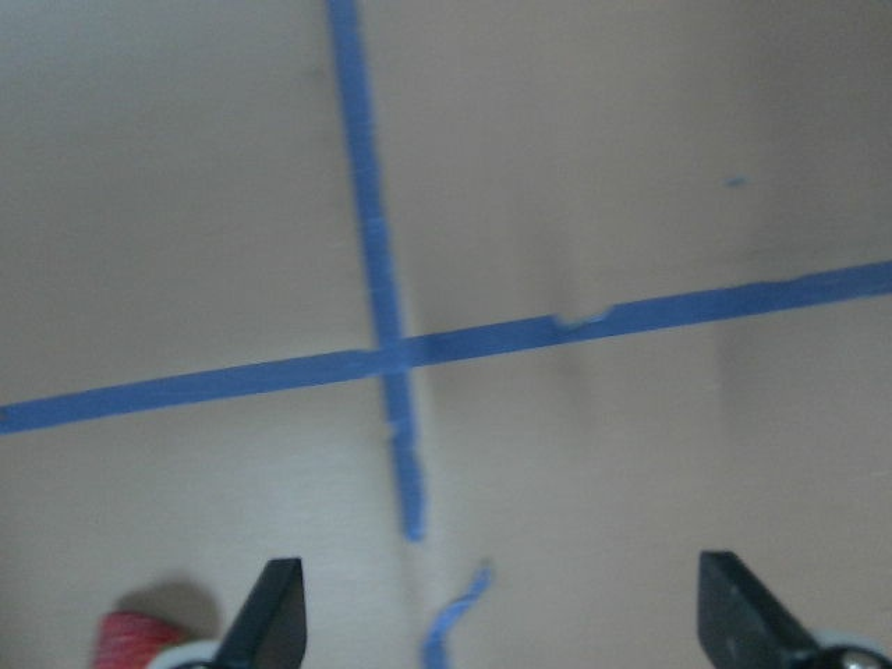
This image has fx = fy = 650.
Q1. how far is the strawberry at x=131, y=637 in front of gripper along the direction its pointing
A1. 53 millimeters more.

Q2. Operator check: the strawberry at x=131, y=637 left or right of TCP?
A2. Going by the photo, left.

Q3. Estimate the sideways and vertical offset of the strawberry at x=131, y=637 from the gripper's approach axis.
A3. Move the gripper 121 millimeters left and 51 millimeters down.

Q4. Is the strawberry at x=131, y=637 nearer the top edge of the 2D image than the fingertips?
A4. No.

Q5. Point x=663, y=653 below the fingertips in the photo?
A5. Yes.

